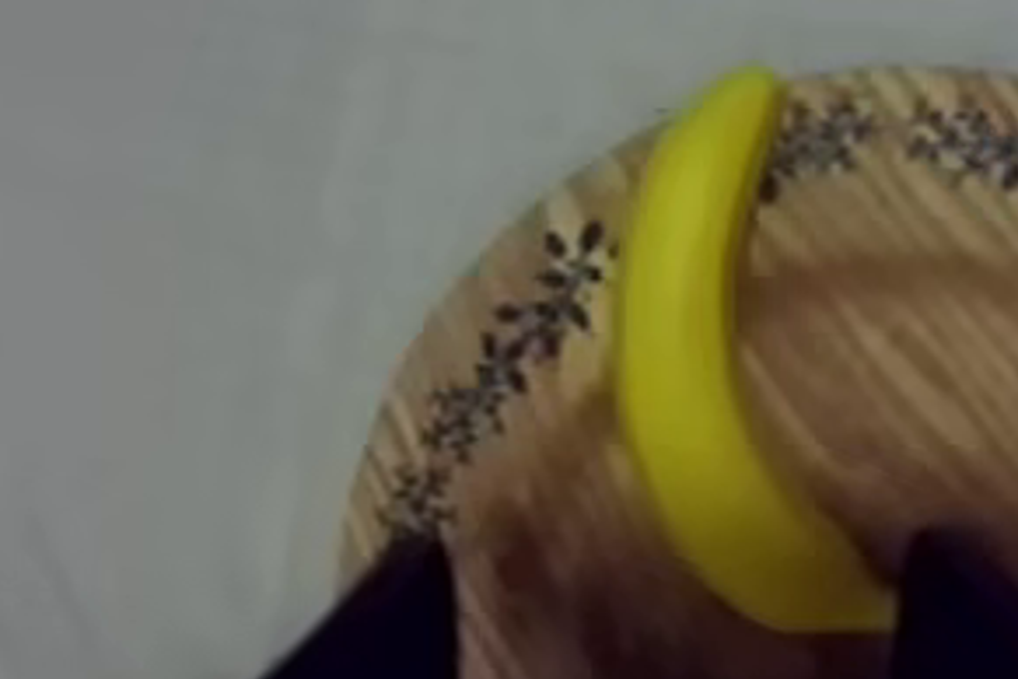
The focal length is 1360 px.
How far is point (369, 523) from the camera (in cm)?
39.3
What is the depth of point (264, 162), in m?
0.432
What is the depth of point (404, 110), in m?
0.419
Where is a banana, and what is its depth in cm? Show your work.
Pixel: (697, 372)
Edge pixels: (671, 121), (783, 630)
Apparent size = sqrt((783 - 671)^2 + (630 - 121)^2) = 521 px
Real size: about 13.9 cm
Distance = focal length * real size / apparent size = 1360 * 13.9 / 521 = 36.3 cm
